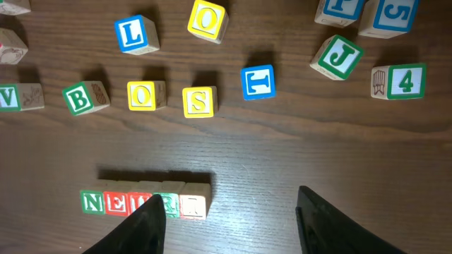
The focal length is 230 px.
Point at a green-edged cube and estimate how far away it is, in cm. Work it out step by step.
Position in the image: (85, 95)
Edge pixels: (80, 83), (91, 111)
Span in pixels = √((91 - 80)² + (111 - 83)²) = 30 px
Real span ≈ 3.2 cm
Distance = focal length × real span / span in pixels = 230 × 3.2 / 30 = 24.5 cm
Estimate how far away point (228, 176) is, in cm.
27.1
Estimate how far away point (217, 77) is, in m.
0.250
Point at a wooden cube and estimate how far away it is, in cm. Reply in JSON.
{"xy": [388, 14], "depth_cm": 19.0}
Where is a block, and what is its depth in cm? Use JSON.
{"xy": [209, 17], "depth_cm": 21.1}
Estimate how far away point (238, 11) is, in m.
0.234
